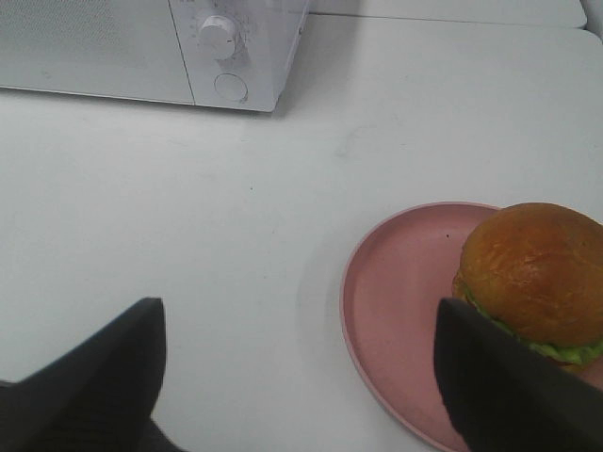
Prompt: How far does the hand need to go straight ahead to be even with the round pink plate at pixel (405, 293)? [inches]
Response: 9.4 in.

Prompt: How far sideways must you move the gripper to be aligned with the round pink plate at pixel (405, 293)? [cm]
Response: Right 9.2 cm.

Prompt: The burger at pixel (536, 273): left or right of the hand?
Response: Right.

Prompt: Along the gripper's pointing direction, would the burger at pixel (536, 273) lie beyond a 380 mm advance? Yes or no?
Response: No.

